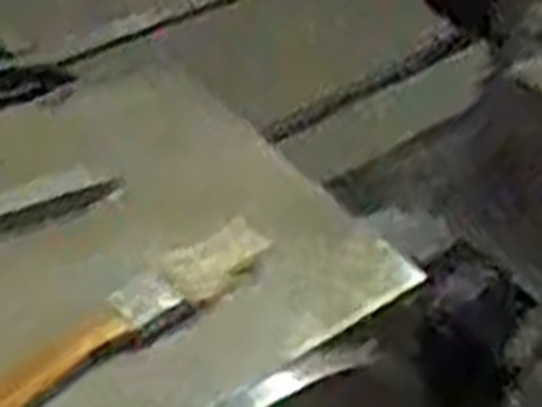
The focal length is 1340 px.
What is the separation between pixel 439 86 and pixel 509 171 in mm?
150

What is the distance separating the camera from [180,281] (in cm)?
46.1

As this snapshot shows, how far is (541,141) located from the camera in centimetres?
66.2

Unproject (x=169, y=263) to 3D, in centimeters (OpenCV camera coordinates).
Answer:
(-3.5, 2.1, 45.9)

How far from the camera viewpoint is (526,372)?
69.5cm

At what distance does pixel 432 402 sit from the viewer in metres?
0.704

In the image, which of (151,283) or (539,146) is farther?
(539,146)

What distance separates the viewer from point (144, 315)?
1.493ft

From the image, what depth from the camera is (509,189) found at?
0.676 meters

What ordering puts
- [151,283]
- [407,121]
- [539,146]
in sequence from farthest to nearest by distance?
[407,121]
[539,146]
[151,283]

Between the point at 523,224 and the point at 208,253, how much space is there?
254mm

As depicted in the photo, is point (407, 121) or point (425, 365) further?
point (407, 121)

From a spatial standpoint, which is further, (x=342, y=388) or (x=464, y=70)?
(x=464, y=70)

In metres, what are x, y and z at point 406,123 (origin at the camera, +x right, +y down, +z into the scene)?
(0.080, -0.048, 0.803)

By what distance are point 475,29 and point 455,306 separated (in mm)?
196

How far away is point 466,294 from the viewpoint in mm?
689

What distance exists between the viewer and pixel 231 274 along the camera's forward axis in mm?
473

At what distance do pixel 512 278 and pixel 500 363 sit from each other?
0.047m

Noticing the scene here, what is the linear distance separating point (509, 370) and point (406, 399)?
0.055 meters

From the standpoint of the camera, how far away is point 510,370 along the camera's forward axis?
697 mm

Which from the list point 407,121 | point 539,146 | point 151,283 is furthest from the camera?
point 407,121

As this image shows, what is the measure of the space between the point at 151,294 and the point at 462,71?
0.400 meters

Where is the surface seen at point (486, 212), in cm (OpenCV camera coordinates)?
(10.8, 0.5, 68.3)
